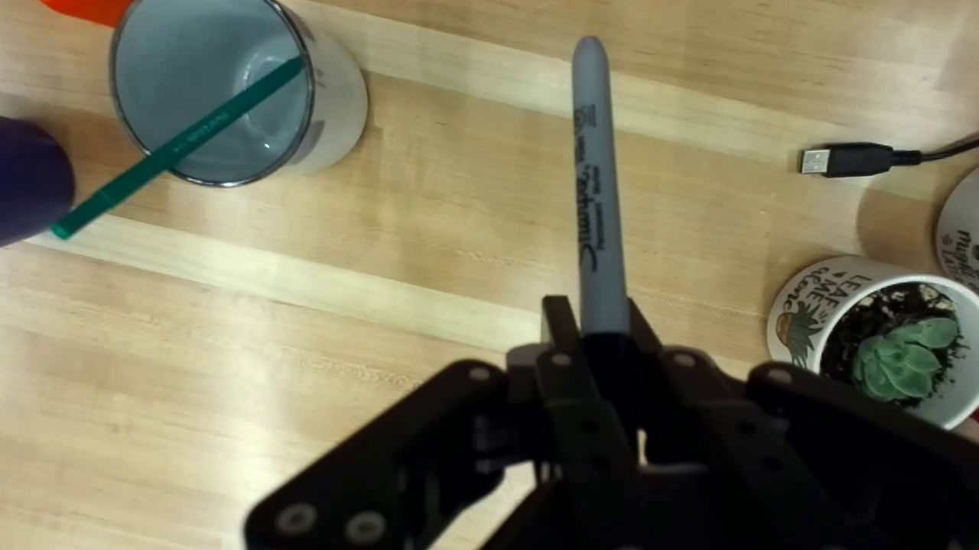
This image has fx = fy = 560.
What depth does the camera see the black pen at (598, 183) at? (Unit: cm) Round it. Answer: It's about 16 cm away.
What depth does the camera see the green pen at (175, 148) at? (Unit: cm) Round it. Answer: It's about 20 cm away.
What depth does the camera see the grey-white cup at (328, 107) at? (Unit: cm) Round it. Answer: It's about 22 cm away.
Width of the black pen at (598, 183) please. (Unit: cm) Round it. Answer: I'd estimate 1 cm.
